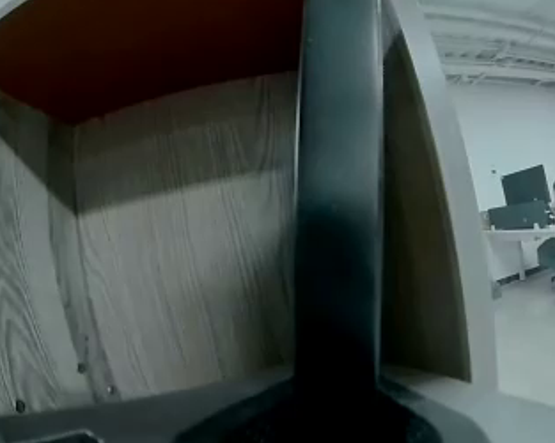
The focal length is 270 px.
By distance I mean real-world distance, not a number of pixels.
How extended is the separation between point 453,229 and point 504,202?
3678mm

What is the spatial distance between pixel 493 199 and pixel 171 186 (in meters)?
3.597

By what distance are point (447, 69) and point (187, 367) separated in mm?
3582

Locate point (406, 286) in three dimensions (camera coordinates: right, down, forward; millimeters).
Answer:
(61, 31, 115)

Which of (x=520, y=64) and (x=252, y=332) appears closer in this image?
(x=252, y=332)

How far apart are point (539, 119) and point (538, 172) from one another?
5.842 feet

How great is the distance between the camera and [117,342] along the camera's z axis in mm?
216

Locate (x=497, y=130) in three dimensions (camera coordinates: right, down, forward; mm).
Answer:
(2772, -1219, 2610)

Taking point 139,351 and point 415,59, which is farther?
point 139,351

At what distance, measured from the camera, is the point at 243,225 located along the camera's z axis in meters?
0.207

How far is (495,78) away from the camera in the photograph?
257.2cm

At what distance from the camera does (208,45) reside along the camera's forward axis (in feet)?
0.545

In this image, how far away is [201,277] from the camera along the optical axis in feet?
0.688

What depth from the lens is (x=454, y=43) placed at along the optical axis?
215.8cm

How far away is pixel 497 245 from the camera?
243.8cm

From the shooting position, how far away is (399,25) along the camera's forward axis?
74mm

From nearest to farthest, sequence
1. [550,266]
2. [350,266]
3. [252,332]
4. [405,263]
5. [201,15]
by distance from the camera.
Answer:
[350,266], [405,263], [201,15], [252,332], [550,266]

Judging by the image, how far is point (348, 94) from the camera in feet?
0.228

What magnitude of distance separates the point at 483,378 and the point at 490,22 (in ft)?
10.472

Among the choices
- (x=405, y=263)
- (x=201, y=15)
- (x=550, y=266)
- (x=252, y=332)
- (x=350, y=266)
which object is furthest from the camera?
(x=550, y=266)

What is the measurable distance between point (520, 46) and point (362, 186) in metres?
3.868

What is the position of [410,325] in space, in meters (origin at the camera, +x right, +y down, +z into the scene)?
(0.068, 0.055, 0.122)

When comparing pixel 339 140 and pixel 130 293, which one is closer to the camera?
pixel 339 140
